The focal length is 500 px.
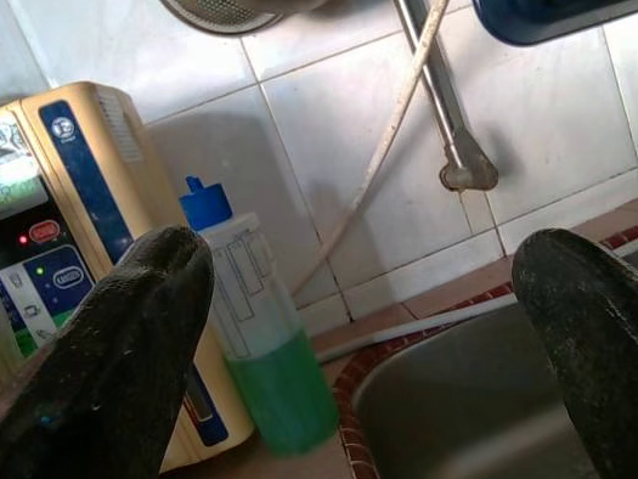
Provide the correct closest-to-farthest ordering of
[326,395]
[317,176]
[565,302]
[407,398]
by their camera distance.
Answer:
[565,302]
[326,395]
[407,398]
[317,176]

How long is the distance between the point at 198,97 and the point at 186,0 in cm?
9.2

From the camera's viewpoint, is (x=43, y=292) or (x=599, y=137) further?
(x=599, y=137)

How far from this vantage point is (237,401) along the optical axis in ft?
1.20

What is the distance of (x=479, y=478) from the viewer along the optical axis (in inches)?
18.59

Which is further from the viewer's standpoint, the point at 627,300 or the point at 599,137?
the point at 599,137

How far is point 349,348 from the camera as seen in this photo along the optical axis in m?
0.48

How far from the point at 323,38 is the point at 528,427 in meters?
0.45

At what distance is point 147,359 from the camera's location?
0.07 meters

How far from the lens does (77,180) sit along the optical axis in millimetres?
319

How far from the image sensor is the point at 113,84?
49.0 centimetres

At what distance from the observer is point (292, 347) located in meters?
0.36

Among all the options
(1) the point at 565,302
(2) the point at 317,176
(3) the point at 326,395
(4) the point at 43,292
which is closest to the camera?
(1) the point at 565,302

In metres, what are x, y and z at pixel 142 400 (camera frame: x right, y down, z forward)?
(-0.026, 0.023, 0.073)

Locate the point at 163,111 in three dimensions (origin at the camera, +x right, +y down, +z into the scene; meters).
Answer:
(-0.159, -0.131, 0.500)

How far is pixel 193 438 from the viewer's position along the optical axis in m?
0.36

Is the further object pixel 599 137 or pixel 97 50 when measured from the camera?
pixel 599 137

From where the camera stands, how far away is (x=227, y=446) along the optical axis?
36.4cm

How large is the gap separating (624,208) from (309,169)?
0.37 metres

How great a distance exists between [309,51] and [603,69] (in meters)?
0.34

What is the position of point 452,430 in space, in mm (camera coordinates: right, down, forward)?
(132, 189, 483)

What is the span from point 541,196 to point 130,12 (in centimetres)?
48.7

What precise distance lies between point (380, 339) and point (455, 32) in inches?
13.31
